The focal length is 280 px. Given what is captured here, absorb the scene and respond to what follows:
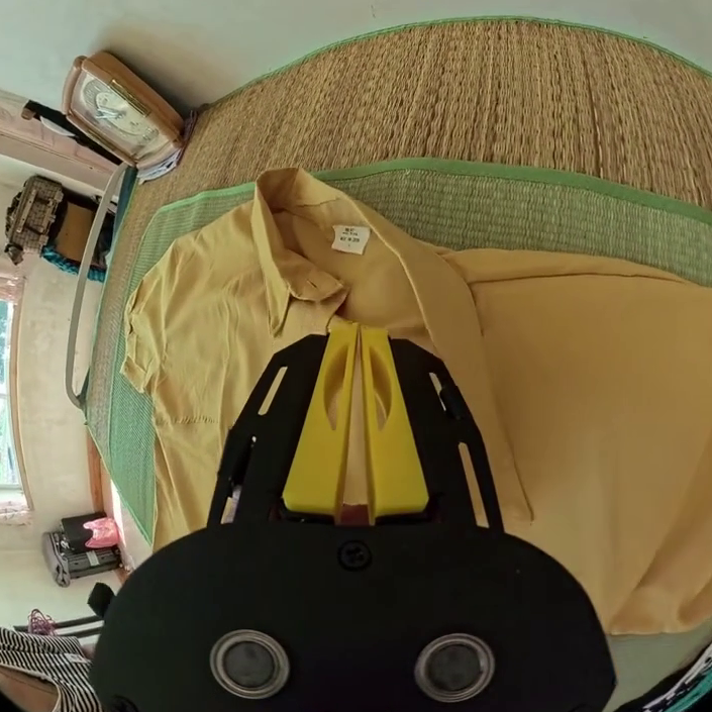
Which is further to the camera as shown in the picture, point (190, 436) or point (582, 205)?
point (190, 436)

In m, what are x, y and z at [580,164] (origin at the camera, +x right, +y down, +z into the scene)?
(0.154, -0.127, 0.128)

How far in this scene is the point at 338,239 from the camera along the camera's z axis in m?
0.210

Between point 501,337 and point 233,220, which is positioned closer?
point 501,337

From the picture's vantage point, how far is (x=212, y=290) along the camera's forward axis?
0.295 m

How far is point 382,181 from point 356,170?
0.032m

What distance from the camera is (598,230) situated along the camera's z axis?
126mm

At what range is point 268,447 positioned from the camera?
70 mm

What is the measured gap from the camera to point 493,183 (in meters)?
0.158

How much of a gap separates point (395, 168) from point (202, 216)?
28.2cm

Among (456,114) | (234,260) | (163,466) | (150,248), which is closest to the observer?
(456,114)

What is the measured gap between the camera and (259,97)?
294mm

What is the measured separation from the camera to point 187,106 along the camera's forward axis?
36.8 centimetres

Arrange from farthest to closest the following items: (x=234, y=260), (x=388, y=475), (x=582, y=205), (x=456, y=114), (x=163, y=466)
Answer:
(x=163, y=466)
(x=234, y=260)
(x=456, y=114)
(x=582, y=205)
(x=388, y=475)

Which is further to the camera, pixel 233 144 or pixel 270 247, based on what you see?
pixel 233 144

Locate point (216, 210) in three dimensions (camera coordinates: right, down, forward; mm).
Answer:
(-181, -185, 309)

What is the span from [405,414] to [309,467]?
0.031 m

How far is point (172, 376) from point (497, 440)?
37.7 centimetres

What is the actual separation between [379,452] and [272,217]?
216 millimetres

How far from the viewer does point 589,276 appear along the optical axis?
0.429 feet

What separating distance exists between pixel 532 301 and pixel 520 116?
0.147m

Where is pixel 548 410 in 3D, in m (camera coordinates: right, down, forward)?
(0.113, 0.033, 0.143)

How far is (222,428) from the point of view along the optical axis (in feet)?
0.903
